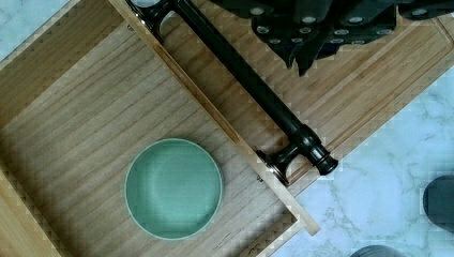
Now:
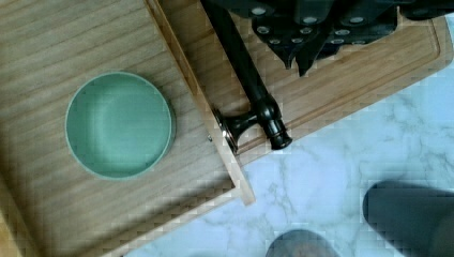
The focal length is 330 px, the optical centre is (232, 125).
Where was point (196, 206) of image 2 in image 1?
[264, 247]
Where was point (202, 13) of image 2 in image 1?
[221, 67]
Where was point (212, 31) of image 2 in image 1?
[234, 80]
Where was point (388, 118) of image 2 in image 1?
[422, 116]
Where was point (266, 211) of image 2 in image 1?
[329, 236]
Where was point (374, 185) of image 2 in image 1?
[428, 185]
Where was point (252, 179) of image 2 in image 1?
[307, 208]
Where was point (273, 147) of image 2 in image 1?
[321, 172]
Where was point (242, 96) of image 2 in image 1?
[277, 131]
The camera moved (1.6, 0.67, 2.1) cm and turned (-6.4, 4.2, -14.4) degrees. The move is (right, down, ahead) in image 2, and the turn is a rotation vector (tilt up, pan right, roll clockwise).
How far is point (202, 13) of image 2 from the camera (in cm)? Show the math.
In image 1: (221, 67)
Lens distortion: small
Corrected for the turn = (221, 67) rotated by (6.4, -4.2, 14.4) degrees = (216, 24)
Parallax in x = 216 - 202 = 14 px
Pixels from centre = 216 - 232 = -16 px
Depth = (focal length * move right - pixels from centre * move ahead) / parallax = (330 * 1.6 - (-16) * 2.1) / 14 = (528 - (-33.6)) / 14 = 561.6 / 14 = 40.1 cm
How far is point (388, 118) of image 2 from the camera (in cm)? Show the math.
In image 1: (422, 116)
Lens distortion: small
Corrected for the turn = (422, 116) rotated by (6.4, -4.2, 14.4) degrees = (392, 123)
Parallax in y = 123 - 118 = 5 px, too small to triangulate
Depth by eye ≈ 42.9 cm
